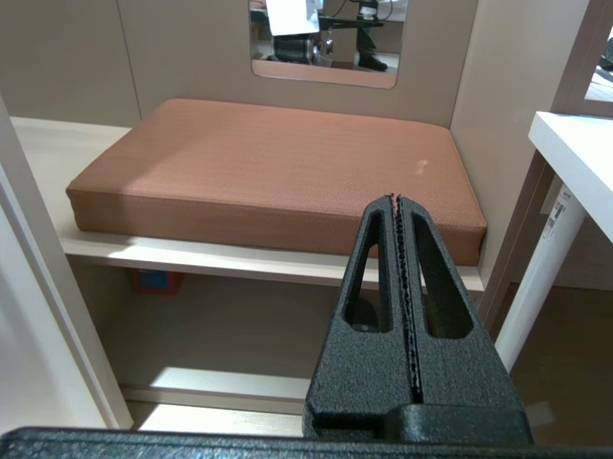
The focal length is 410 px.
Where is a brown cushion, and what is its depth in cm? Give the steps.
Pixel: (276, 165)
Edge pixels: (94, 161), (475, 196)
Size in the image = √((475 − 94)² + (196 − 161)²) = 383 px
Real size ≈ 66.4 cm
Depth = focal length × real size ÷ size in the image = 410 × 66.4 ÷ 383 = 71.1 cm
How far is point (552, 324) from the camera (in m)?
1.16
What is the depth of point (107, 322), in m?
0.93
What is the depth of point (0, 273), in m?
0.56
